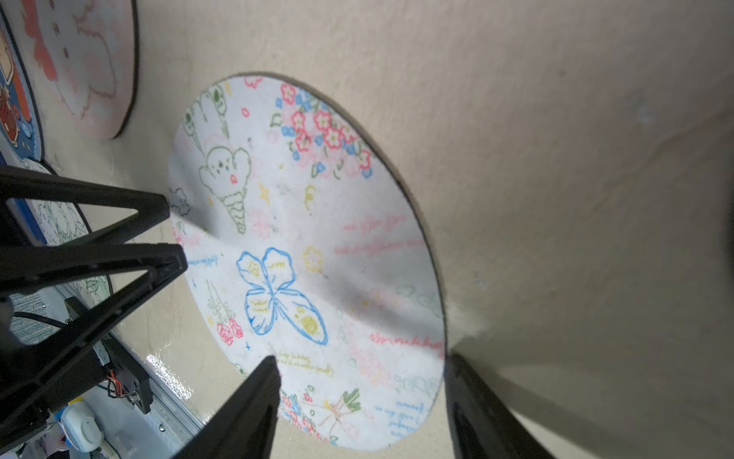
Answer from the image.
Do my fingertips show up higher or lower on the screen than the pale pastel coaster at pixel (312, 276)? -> lower
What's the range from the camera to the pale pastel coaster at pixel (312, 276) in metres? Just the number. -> 0.120
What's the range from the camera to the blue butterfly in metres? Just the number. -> 0.140
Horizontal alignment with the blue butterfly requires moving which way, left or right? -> left
